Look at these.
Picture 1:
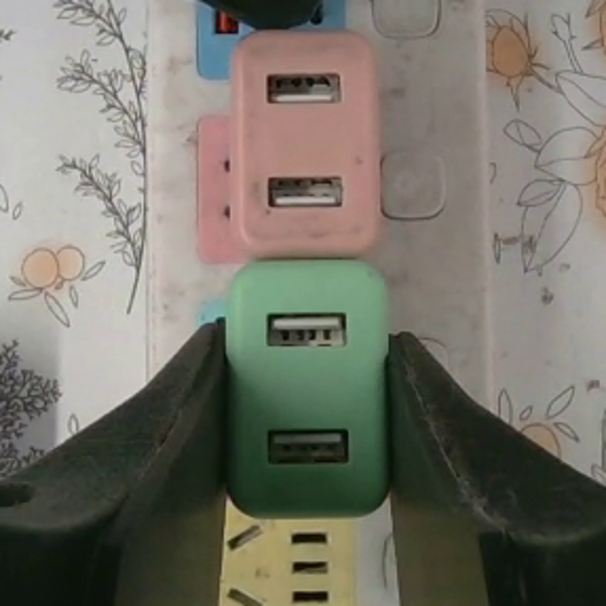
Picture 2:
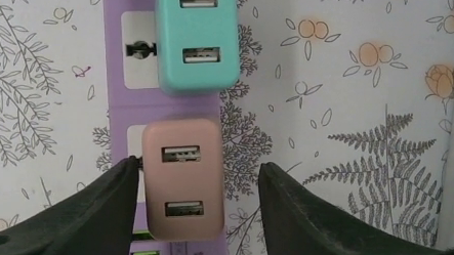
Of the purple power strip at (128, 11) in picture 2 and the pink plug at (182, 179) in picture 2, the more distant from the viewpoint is the purple power strip.
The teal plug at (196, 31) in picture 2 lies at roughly 13 cm from the camera.
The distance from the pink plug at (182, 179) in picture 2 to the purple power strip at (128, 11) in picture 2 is 8 cm.
